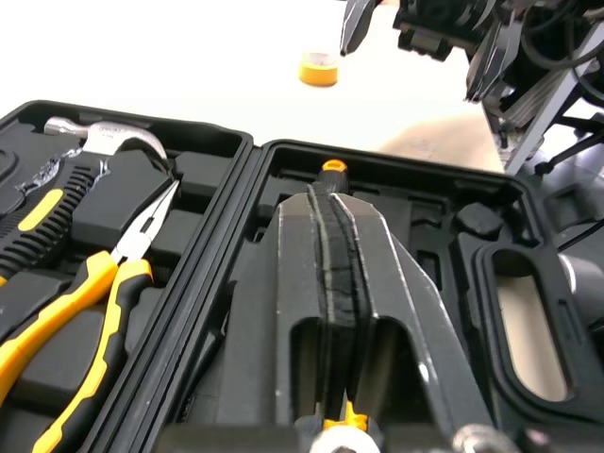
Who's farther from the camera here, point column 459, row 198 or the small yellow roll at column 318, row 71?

the small yellow roll at column 318, row 71

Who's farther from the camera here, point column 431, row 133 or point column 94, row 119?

point column 431, row 133

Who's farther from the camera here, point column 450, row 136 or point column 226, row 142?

point column 450, row 136

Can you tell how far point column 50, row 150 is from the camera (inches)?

9.8 in

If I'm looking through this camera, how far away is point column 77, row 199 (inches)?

8.7 in

